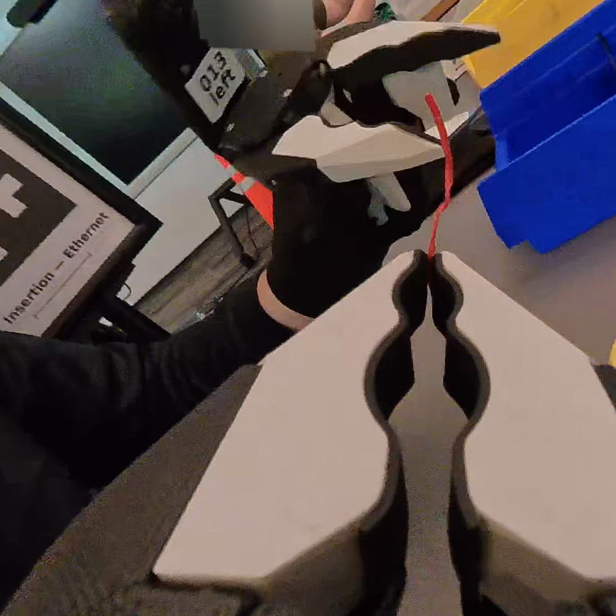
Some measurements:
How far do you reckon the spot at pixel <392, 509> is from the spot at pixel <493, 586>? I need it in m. About 0.017 m.
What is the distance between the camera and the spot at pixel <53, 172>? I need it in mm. It's about 799 mm away.
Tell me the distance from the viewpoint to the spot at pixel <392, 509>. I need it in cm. 7.2 cm from the camera.
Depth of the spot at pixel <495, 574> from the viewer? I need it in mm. That's 68 mm.
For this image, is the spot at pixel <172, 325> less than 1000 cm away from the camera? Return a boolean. true
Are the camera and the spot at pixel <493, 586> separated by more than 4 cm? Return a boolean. true
